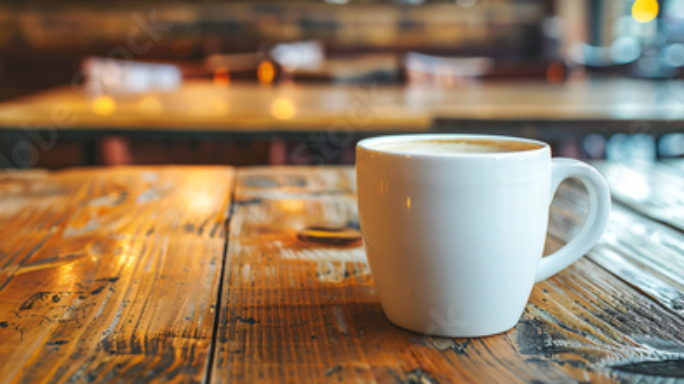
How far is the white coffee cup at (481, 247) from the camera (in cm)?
44.9
